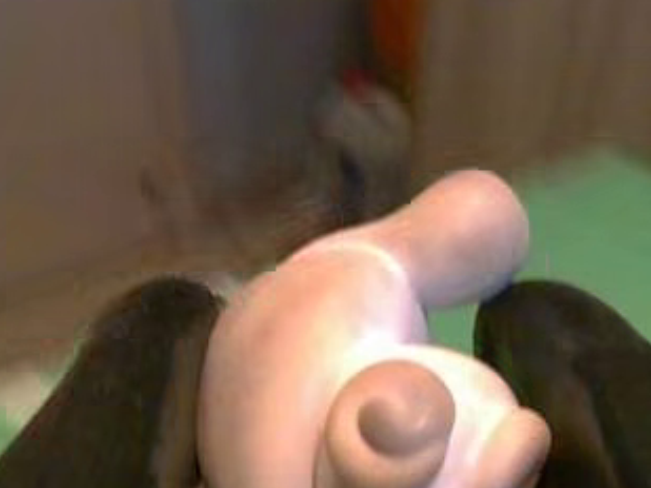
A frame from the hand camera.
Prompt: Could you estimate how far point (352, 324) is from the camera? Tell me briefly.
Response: Roughly 0.080 metres from the viewpoint.

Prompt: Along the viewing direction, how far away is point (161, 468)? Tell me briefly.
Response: I'd say 0.066 metres.

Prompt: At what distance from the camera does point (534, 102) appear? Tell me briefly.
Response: About 0.954 metres.

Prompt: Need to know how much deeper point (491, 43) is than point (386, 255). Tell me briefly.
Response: by 0.887 metres

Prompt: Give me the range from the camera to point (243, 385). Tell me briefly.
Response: 0.078 metres, roughly.

